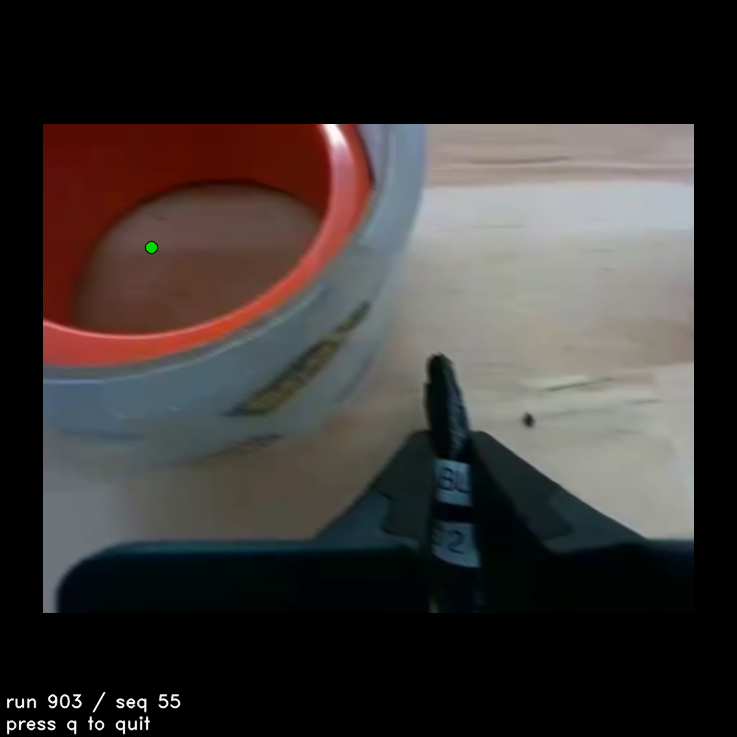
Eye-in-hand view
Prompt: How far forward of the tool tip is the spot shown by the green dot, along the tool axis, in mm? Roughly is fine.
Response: ~22 mm

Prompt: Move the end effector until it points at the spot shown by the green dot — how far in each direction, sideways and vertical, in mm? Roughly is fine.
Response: 78 mm to the left, then 47 mm up

